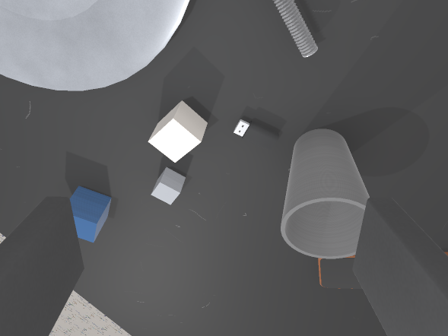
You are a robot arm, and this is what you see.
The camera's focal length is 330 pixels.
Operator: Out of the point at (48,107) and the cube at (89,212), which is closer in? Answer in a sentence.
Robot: In the depth comparison of the point at (48,107) and the cube at (89,212), the closer one is the point at (48,107).
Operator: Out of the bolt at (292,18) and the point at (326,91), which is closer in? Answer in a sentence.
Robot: In the depth comparison of the bolt at (292,18) and the point at (326,91), the closer one is the bolt at (292,18).
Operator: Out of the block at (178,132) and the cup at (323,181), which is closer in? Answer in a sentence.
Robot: In the depth comparison of the block at (178,132) and the cup at (323,181), the closer one is the cup.
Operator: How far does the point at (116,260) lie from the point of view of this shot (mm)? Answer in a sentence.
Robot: From the viewpoint of this photo, the point at (116,260) is 482 mm away.
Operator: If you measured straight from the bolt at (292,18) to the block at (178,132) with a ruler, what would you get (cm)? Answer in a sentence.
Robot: distance from the bolt at (292,18) to the block at (178,132) is roughly 12.2 cm
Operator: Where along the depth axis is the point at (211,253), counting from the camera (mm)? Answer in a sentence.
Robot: Looking through the camera, the point at (211,253) is about 433 mm away.
